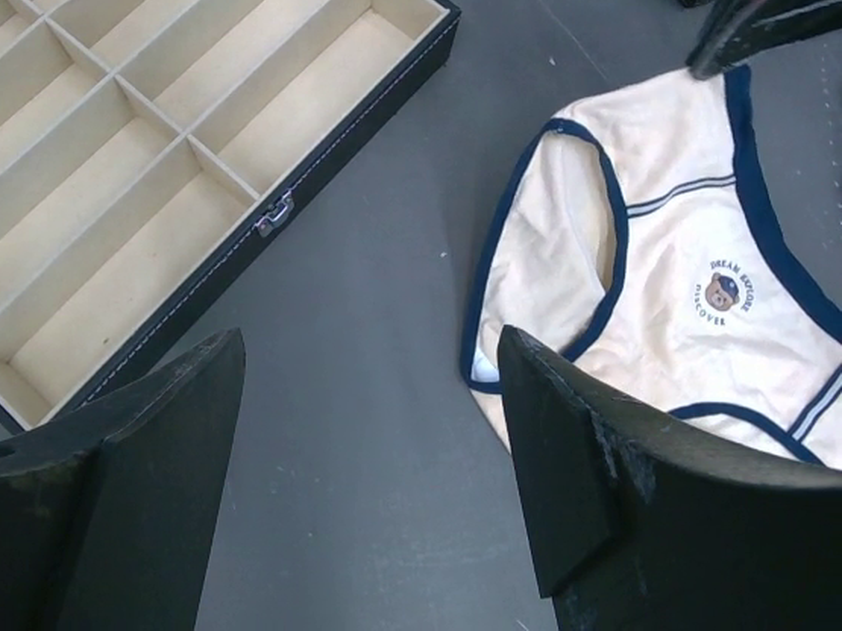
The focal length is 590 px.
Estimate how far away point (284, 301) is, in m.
0.353
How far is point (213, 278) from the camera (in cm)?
32.0
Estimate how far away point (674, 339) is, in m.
0.355
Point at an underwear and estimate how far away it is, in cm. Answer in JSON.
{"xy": [637, 255], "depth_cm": 36.8}
